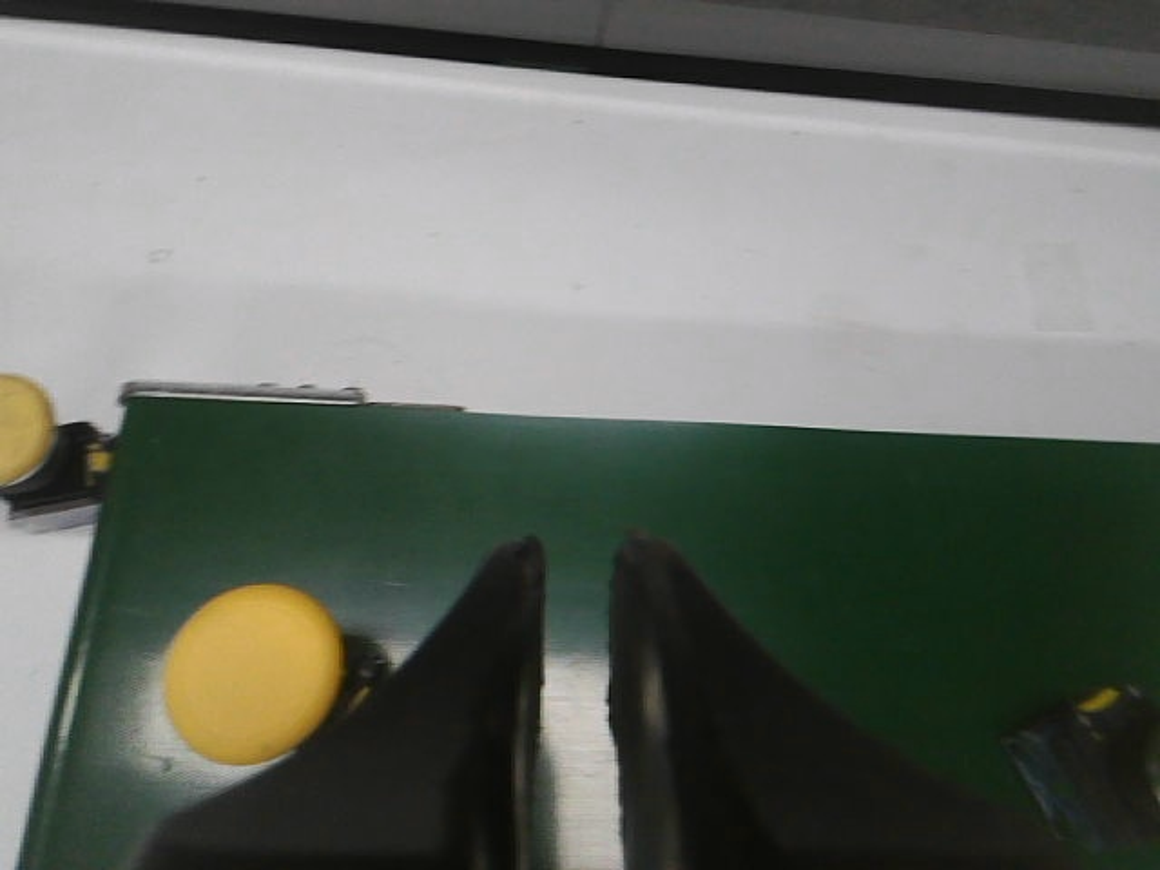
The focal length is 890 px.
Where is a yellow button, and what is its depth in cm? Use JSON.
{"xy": [26, 406], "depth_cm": 28.0}
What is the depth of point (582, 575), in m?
0.285
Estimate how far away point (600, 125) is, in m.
0.432
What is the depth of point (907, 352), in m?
0.400
